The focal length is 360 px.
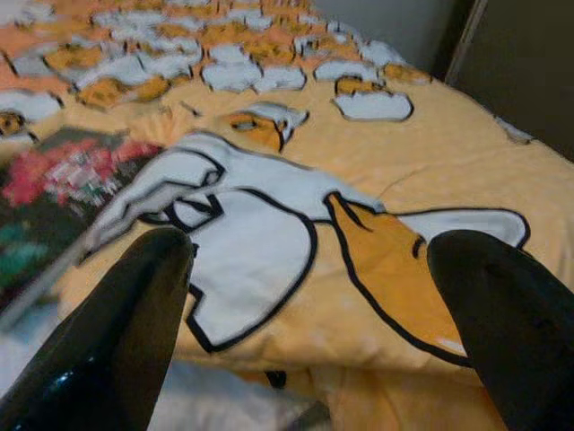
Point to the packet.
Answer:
(53,189)

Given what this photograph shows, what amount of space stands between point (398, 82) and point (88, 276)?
58.9 cm

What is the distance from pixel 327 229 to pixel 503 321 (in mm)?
186

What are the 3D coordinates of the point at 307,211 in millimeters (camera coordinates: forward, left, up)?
(269, -15, 2)

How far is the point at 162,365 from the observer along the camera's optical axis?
0.081 meters

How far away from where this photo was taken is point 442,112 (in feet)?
1.791

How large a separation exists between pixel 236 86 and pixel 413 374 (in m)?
0.477

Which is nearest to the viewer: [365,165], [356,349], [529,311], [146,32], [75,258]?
[529,311]

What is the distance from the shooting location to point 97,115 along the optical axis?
44.8 centimetres

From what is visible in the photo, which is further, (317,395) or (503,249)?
(317,395)

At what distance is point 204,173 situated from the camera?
0.957 ft

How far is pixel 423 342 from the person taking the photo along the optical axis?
21.9cm

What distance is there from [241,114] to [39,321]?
0.320 meters

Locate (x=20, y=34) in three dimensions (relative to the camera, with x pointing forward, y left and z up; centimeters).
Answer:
(69.0, 50.5, 34.1)

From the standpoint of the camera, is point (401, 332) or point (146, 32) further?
point (146, 32)

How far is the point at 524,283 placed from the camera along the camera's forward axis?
2.75 inches

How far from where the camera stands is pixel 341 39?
82.2 centimetres

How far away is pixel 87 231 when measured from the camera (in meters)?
0.281
